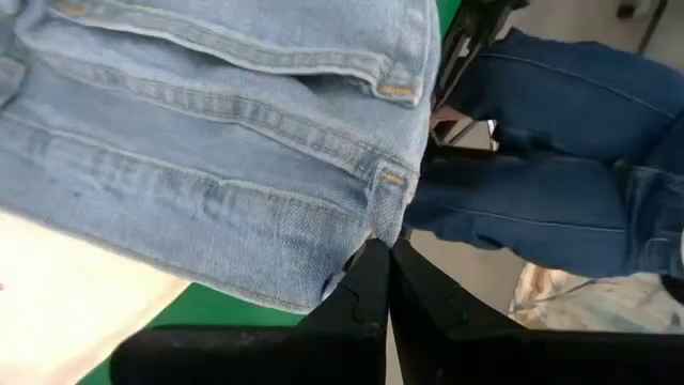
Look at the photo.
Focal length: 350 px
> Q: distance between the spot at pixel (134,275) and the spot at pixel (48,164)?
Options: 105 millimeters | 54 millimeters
105 millimeters
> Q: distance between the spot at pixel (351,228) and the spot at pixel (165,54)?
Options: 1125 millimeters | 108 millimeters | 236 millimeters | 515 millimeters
108 millimeters
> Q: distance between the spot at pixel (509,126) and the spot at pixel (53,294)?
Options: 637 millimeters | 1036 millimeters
637 millimeters
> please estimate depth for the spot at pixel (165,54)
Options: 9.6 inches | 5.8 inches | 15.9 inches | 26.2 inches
5.8 inches
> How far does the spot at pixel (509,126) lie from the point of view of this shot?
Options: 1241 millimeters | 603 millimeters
603 millimeters
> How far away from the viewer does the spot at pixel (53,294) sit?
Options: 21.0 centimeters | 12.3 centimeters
21.0 centimeters
